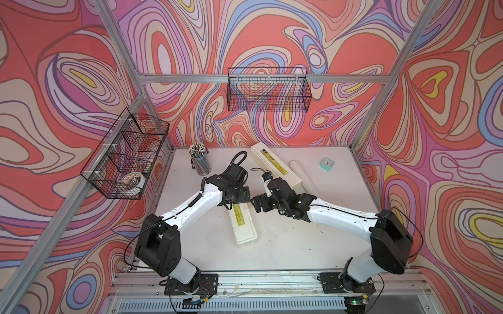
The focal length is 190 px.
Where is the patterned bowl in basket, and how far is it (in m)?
(137, 179), 0.740 m
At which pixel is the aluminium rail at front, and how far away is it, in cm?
(126, 286), 76.2 cm
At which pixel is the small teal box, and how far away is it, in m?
(327, 164), 1.112 m
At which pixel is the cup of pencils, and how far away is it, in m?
(199, 152), 0.956 m
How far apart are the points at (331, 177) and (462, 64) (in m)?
0.665
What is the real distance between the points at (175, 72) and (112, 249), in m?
0.809
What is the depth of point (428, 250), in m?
0.732
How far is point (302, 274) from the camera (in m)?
0.784
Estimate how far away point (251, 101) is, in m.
1.029
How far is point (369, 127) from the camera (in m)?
1.107
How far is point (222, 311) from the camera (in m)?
0.697
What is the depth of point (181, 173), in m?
1.129
